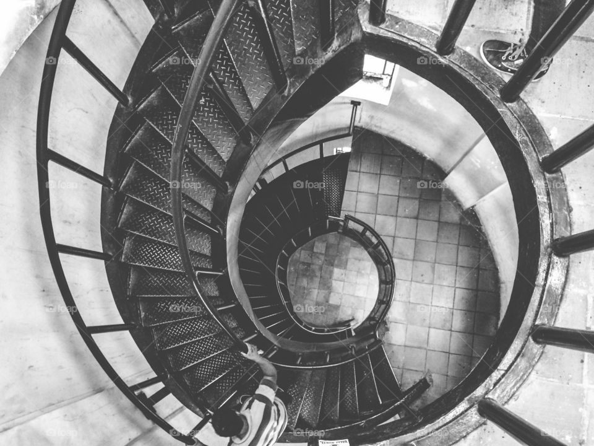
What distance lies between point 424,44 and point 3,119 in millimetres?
3088

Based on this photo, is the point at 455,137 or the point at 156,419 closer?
the point at 156,419

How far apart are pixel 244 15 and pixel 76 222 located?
218cm

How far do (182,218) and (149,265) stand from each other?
123cm

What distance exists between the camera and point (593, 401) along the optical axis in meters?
2.91

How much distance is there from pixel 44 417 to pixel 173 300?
141cm

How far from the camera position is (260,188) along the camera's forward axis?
627 cm

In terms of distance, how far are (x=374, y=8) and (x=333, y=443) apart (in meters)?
4.10

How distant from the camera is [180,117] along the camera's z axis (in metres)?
2.26

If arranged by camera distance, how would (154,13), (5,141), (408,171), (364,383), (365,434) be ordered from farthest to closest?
1. (408,171)
2. (364,383)
3. (365,434)
4. (154,13)
5. (5,141)

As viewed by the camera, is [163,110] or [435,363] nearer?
[163,110]

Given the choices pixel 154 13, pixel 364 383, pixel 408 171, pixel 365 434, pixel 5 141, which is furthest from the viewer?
pixel 408 171

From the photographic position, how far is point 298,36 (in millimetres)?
2936

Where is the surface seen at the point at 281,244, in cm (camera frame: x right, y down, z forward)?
(-23, 32, 570)

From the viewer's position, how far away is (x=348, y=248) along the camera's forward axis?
613 centimetres

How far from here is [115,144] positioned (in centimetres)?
320

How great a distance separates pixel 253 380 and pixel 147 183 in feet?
8.34

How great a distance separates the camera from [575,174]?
117 inches

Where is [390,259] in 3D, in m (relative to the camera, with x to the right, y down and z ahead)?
(1.37, 0.54, 5.49)

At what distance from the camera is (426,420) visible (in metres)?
3.45

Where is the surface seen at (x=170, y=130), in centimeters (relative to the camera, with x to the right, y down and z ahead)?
(-107, -78, 318)

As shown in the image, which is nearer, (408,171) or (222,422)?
(222,422)

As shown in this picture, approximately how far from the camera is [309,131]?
584cm
